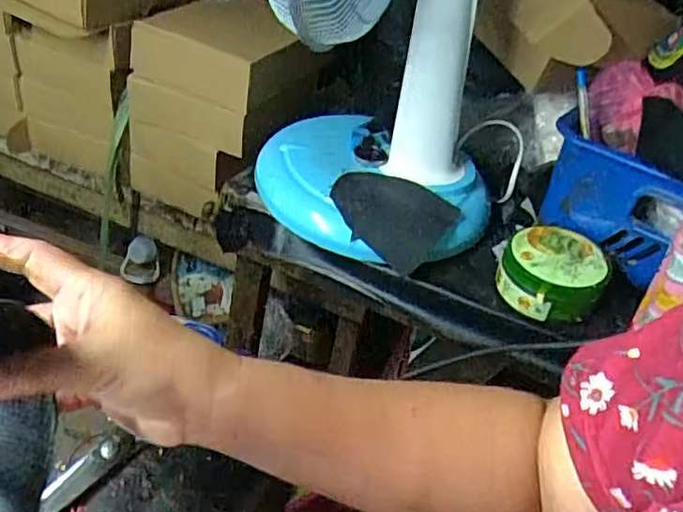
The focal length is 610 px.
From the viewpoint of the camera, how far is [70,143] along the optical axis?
107.7 cm

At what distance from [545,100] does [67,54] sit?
2.451 feet

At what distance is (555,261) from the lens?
647 millimetres

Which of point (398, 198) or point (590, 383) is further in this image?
point (398, 198)

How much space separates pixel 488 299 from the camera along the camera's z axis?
2.250 ft

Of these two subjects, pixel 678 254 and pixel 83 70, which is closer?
pixel 678 254

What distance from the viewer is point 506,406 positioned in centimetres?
36.3

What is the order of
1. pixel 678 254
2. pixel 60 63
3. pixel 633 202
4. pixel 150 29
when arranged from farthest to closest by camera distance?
1. pixel 60 63
2. pixel 150 29
3. pixel 633 202
4. pixel 678 254

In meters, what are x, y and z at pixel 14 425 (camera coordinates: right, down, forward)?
(-0.147, 0.076, 0.265)

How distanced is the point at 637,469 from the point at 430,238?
0.46 meters

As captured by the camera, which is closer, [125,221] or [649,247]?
[649,247]

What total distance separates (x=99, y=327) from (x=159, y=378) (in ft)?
0.12

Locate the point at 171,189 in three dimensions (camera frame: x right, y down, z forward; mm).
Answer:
(-284, -110, 998)

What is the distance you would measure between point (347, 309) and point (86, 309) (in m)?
0.72

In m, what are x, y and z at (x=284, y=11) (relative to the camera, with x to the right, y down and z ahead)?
(-0.054, -0.231, 0.571)

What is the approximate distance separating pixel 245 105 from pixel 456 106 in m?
0.30

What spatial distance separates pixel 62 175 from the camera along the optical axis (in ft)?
3.75

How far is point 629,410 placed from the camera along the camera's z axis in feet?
0.92

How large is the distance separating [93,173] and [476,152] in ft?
2.19

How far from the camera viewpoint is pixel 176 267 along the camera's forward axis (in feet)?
3.98

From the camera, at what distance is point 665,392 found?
0.26m

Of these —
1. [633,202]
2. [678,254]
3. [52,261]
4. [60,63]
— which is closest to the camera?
[52,261]

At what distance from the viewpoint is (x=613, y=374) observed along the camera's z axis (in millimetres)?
298
